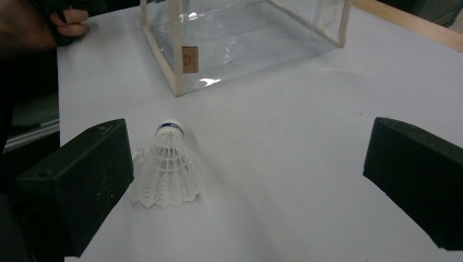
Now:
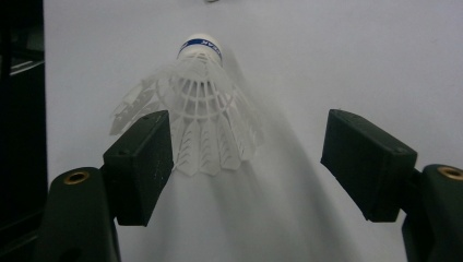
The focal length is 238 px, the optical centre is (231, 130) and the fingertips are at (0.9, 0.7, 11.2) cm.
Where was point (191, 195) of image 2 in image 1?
[164, 220]
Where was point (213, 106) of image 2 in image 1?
[178, 163]
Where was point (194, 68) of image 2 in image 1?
[166, 140]
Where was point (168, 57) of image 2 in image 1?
[149, 133]
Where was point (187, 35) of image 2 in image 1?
[161, 119]
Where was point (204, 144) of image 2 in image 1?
[173, 187]
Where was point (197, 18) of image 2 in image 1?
[168, 107]
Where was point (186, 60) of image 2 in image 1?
[160, 137]
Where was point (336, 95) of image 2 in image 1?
[256, 152]
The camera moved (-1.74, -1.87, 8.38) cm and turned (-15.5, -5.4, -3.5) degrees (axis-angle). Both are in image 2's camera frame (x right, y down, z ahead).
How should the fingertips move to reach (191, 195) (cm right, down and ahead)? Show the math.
Match in image 1: (164, 220)
Lens distortion: small
With the camera's turn undone = (164, 220) rotated by (15.5, 5.4, 3.5) degrees = (188, 147)
Parallax in y = 147 - 195 = -48 px
Pixels from centre = 147 - 130 = 17 px
Depth = (focal length · move down - pixels from centre · move ahead) / parallax = (238 · (-1.87) - 17 · 8.38) / (-48) = (-445.06 - 142.46) / (-48) = -587.52 / (-48) = 12.2 cm
Right of the camera = (x - centre x) · depth / focal length = (191 - 231) · 12.2 / 238 = -2.1 cm
Down from the camera = (y - centre y) · depth / focal length = (195 - 130) · 12.2 / 238 = 3.3 cm
Offset = (right, down, depth) - fingertips = (-2.1, 3.3, 12.2) - (0.9, 0.7, 11.2) = (-3.0, 2.6, 1.0) cm
If I closed now, would that point be between the fingertips? no
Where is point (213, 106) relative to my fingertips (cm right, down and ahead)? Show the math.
Match in image 1: (178, 163)
Lens distortion: small
With the camera's turn undone = (178, 163) rotated by (15.5, 5.4, 3.5) degrees = (201, 96)
Parallax in x = 201 - 213 = -12 px
Pixels from centre = 201 - 231 = -30 px
Depth = (focal length · move right - pixels from centre · move ahead) / parallax = (238 · (-1.74) - (-30) · 8.38) / (-12) = (-414.12 - (-251.4)) / (-12) = -162.72 / (-12) = 13.6 cm
Right of the camera = (x - centre x) · depth / focal length = (213 - 231) · 13.6 / 238 = -1.0 cm
Down from the camera = (y - centre y) · depth / focal length = (106 - 130) · 13.6 / 238 = -1.4 cm
Offset = (right, down, depth) - fingertips = (-1.0, -1.4, 13.6) - (0.9, 0.7, 11.2) = (-1.9, -2.1, 2.4) cm
If I closed now, would that point be between the fingertips? no
